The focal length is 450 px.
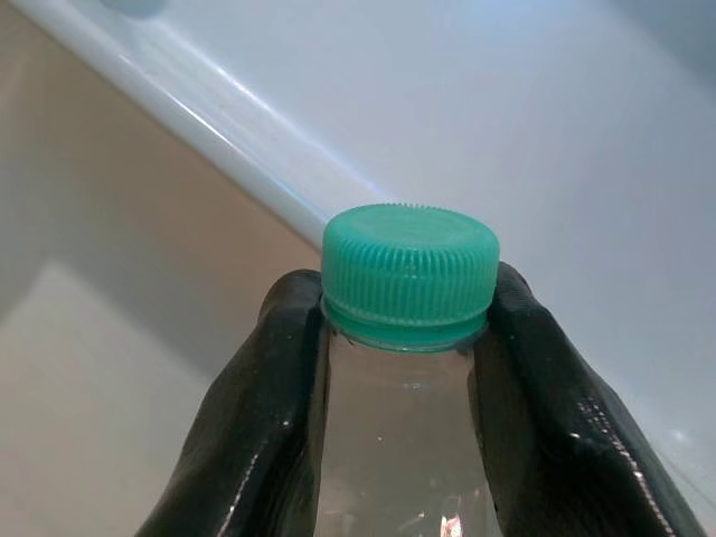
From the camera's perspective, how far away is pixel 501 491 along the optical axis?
2.72 inches

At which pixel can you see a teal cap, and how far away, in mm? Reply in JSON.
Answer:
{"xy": [411, 275], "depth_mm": 66}

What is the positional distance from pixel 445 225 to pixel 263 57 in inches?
3.98

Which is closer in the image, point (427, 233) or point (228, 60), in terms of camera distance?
point (427, 233)

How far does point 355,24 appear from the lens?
0.14 metres

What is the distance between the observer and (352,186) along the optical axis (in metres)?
0.15

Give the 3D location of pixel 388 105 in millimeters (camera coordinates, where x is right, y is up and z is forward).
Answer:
(10, 52, 147)

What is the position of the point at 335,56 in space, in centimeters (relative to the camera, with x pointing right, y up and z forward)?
(-0.7, 6.8, 14.6)

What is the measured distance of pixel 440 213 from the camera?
86mm

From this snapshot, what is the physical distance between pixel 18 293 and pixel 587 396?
0.717 ft

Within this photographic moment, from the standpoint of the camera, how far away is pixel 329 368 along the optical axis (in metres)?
0.08

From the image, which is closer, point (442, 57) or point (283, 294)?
point (283, 294)

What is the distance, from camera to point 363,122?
0.15 m

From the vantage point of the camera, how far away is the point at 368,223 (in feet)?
0.26

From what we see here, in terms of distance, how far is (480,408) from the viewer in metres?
0.08

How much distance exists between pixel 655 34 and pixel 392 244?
0.13 m

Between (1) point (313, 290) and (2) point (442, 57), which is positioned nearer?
(1) point (313, 290)
